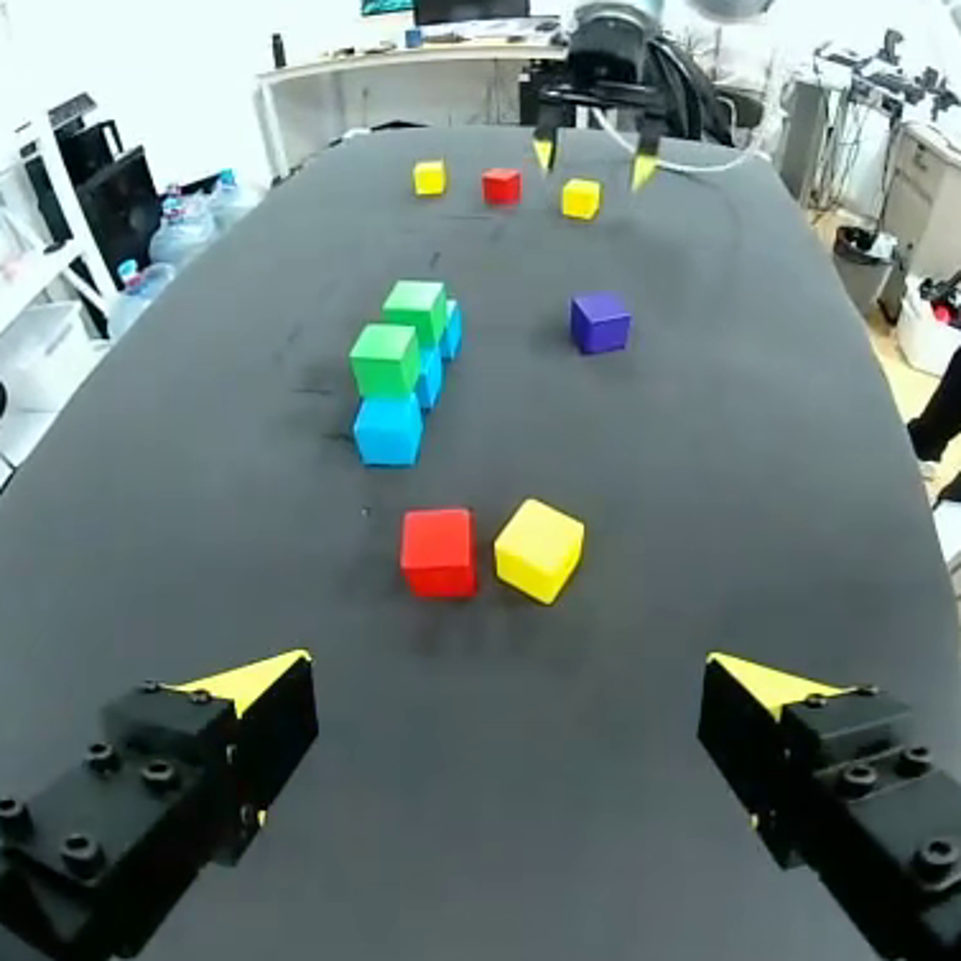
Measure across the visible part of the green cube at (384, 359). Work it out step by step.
True size: about 4.0 cm
Opposite edges: (384, 325), (384, 396)
Size in pixels = 396 - 325 = 71 px
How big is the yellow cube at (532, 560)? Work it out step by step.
True size: about 4.0 cm
Opposite edges: (519, 587), (558, 510)
Size in pixels = sqrt((558 - 519)^2 + (587 - 510)^2) = 86 px
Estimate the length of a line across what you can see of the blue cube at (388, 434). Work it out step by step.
True size: about 3.7 cm
Opposite edges: (388, 398), (388, 465)
Size in pixels = 465 - 398 = 67 px
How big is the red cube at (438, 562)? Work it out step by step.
True size: about 3.9 cm
Opposite edges: (438, 511), (438, 595)
Size in pixels = 595 - 511 = 84 px
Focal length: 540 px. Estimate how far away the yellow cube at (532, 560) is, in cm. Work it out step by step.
Distance from the camera = focal length * true size / size in pixels = 540 * 4.0 / 86 = 25.1 cm
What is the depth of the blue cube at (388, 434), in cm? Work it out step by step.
Distance from the camera = focal length * true size / size in pixels = 540 * 3.7 / 67 = 29.8 cm
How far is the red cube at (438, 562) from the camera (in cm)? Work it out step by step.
Distance from the camera = focal length * true size / size in pixels = 540 * 3.9 / 84 = 25.1 cm
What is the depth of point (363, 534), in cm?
27.4
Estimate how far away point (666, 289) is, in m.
0.41
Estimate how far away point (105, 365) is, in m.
0.39
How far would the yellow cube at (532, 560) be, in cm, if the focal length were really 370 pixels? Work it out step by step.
Distance from the camera = focal length * true size / size in pixels = 370 * 4.0 / 86 = 17.2 cm
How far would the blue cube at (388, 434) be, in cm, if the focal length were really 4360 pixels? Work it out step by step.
Distance from the camera = focal length * true size / size in pixels = 4360 * 3.7 / 67 = 240.8 cm
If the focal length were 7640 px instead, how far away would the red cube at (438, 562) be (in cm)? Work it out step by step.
Distance from the camera = focal length * true size / size in pixels = 7640 * 3.9 / 84 = 354.7 cm
